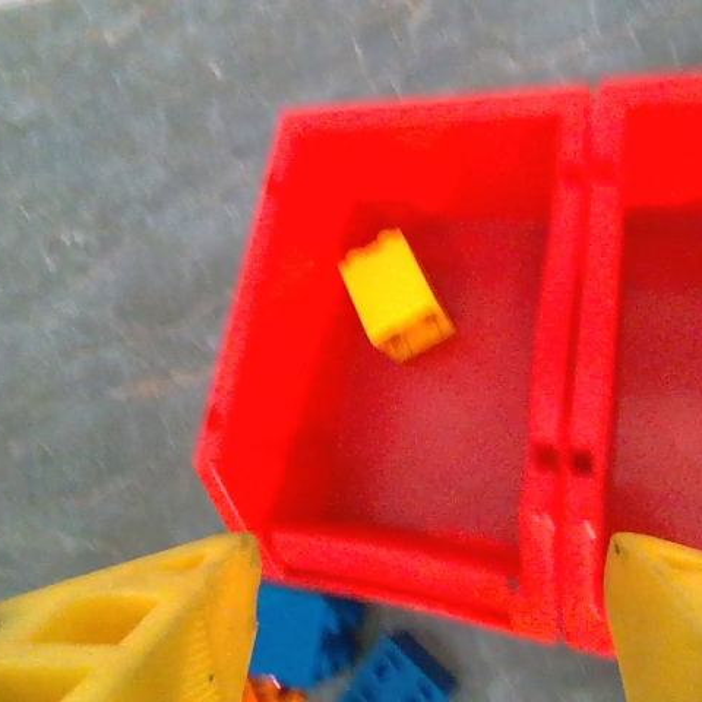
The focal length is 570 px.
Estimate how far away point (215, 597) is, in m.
0.075
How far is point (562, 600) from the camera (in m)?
0.171
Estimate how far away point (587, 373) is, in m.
0.160
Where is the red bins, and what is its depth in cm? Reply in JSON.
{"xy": [397, 563], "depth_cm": 19.7}
